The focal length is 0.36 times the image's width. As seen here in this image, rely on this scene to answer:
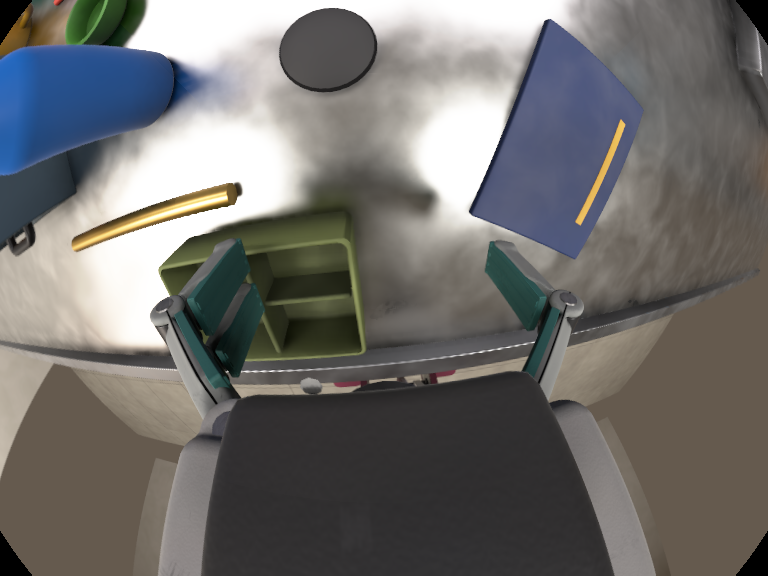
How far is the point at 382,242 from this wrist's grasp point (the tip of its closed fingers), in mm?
61

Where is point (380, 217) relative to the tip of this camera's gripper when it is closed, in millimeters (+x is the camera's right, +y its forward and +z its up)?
(4, 46, 36)

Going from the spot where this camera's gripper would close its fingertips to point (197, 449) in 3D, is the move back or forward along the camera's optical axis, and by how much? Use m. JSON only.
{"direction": "back", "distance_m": 0.098}

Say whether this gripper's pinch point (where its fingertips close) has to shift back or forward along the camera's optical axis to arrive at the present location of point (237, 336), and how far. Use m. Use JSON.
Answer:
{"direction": "back", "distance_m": 0.026}

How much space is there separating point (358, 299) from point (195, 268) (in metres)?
0.133

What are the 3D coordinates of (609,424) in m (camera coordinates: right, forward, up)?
(4.105, 3.342, -2.485)

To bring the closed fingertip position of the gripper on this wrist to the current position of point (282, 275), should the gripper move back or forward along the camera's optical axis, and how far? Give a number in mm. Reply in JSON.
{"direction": "forward", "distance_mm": 62}

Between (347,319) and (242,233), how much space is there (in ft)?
0.343

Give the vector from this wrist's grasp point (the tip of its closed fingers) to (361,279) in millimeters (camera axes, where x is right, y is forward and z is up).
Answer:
(-10, 74, -5)

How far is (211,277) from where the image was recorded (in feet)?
0.296

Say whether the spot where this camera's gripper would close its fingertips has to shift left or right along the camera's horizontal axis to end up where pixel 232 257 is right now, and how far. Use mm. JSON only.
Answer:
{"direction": "left", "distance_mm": 59}

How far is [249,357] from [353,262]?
115 millimetres

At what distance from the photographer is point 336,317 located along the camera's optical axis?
8.60 inches

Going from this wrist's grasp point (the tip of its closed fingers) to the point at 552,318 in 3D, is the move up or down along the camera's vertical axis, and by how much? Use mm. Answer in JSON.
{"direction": "down", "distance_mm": 22}

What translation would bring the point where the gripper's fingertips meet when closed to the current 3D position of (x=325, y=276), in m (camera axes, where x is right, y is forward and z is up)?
(-0.034, 0.056, -0.003)

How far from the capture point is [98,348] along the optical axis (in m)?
0.229

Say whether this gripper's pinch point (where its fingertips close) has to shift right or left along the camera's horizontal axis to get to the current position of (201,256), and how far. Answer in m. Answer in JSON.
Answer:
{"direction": "left", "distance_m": 0.100}

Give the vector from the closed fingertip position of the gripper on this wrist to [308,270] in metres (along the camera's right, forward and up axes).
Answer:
(-0.048, 0.061, 0.001)

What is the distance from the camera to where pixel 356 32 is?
0.101 metres

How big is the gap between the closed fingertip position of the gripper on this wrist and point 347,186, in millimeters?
64
